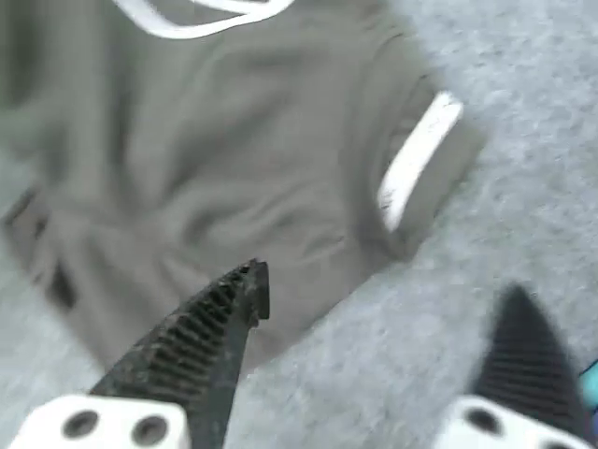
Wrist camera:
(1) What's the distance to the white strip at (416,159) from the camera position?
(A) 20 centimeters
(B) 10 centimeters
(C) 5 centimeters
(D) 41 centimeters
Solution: (A)
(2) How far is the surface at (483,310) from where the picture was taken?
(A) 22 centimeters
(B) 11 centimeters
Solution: (A)
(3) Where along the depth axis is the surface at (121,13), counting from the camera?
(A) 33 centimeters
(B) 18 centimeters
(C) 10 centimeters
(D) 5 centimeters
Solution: (B)
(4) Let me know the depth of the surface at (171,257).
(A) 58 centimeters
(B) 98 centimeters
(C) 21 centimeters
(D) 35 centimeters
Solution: (C)
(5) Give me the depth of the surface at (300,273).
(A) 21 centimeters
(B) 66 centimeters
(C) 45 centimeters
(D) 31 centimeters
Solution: (A)
